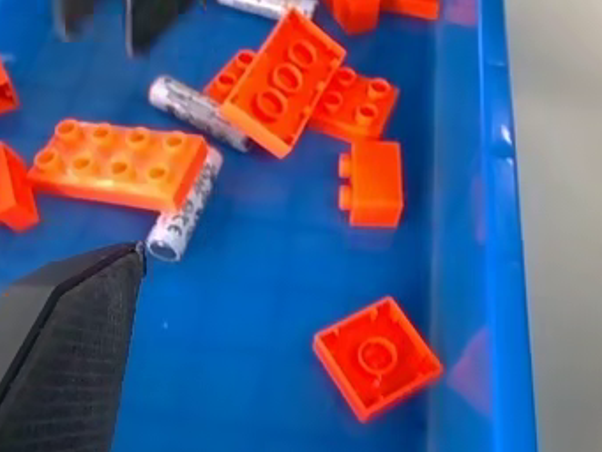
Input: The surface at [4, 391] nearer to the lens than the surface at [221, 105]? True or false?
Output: True
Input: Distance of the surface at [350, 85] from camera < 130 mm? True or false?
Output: False
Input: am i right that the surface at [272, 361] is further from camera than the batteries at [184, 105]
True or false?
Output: False
